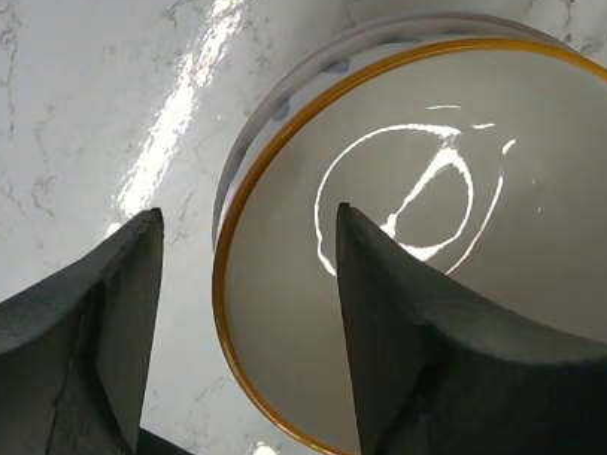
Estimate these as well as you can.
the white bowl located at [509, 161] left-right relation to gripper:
right
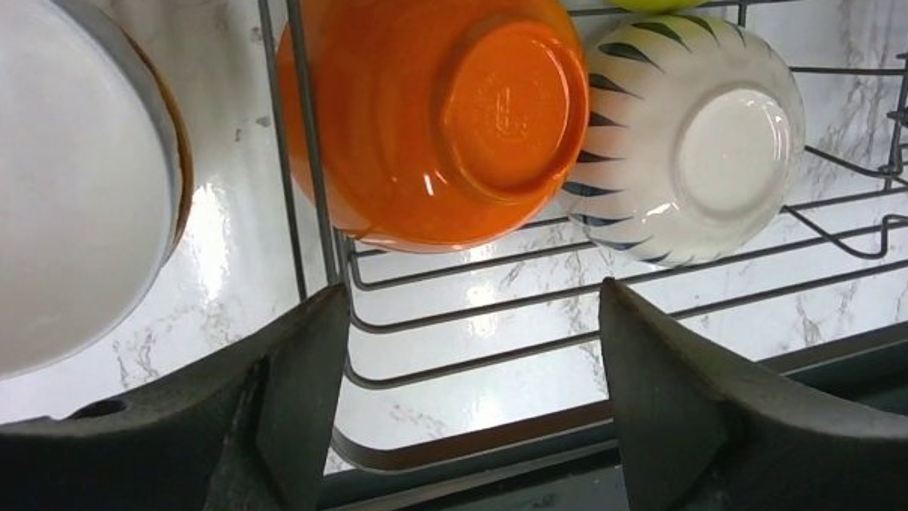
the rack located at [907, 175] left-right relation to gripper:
right
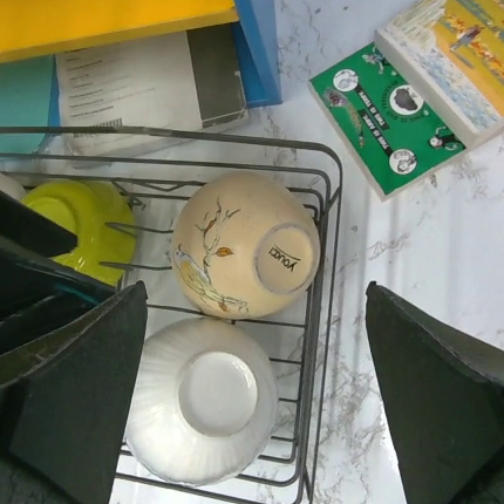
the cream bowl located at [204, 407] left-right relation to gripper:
left
